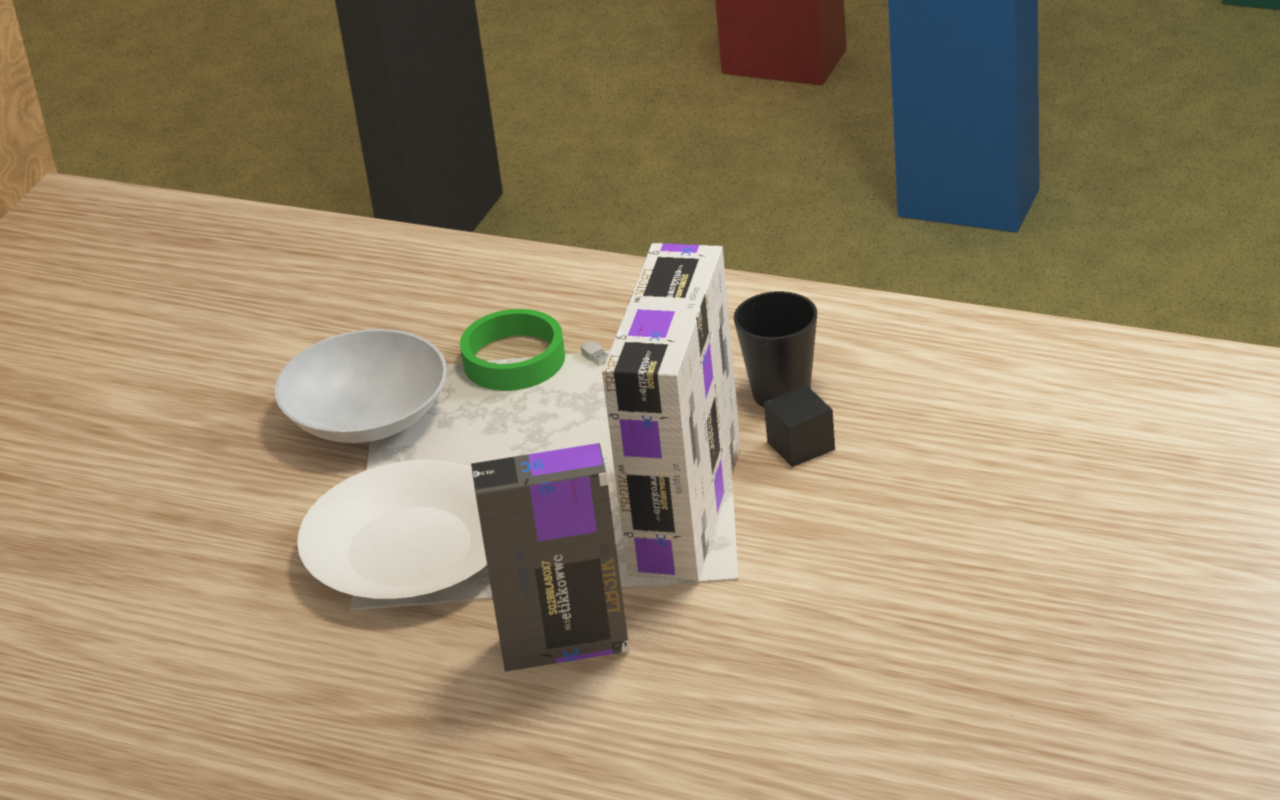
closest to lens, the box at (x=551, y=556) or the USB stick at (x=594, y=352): the box
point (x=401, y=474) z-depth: 7.4 ft
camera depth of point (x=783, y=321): 7.6 ft
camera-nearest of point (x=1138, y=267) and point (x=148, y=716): point (x=148, y=716)
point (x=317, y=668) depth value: 6.9 ft
